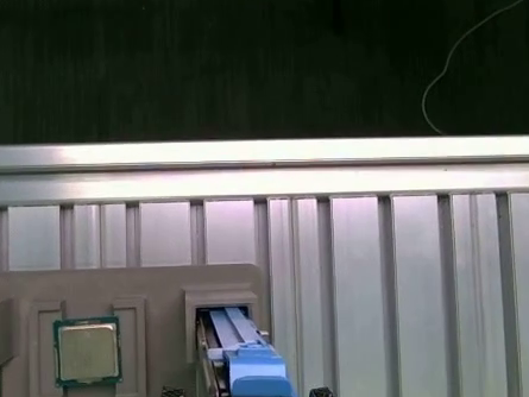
Q1. If you scanned the image starting at its right edge, which would you reach last, the disk seen at 254,389 or the processor chip seen at 86,351?
A1. the processor chip

Q2. After turning this image a quarter turn clockwise, is the processor chip seen at 86,351 above or below the disk seen at 254,389?
A2. above

Q3. If a ripple spread out evenly in all directions from the camera, which object would it pass first, the processor chip seen at 86,351 or the disk seen at 254,389?
A3. the disk

